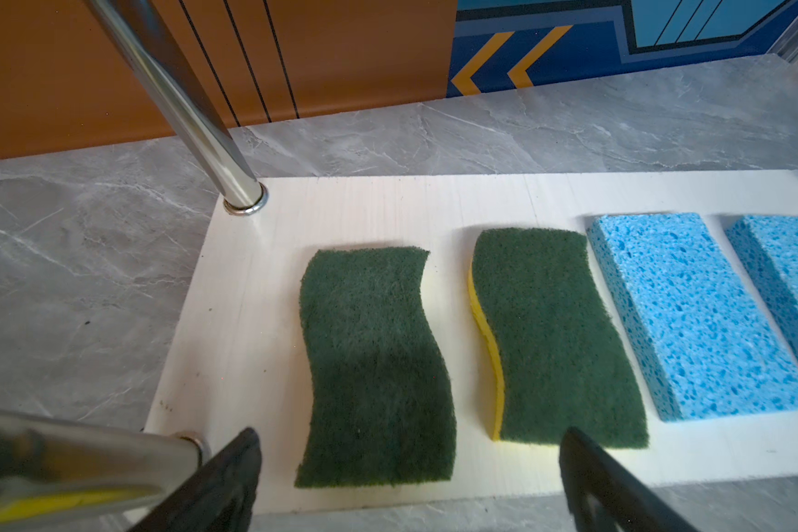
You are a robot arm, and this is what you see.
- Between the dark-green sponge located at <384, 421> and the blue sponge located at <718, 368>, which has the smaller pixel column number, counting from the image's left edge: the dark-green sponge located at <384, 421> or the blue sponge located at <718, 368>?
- The dark-green sponge.
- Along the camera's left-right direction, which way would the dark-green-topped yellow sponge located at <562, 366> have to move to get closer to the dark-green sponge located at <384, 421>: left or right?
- Left.
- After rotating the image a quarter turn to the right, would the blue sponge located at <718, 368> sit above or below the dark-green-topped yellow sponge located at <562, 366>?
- Below.
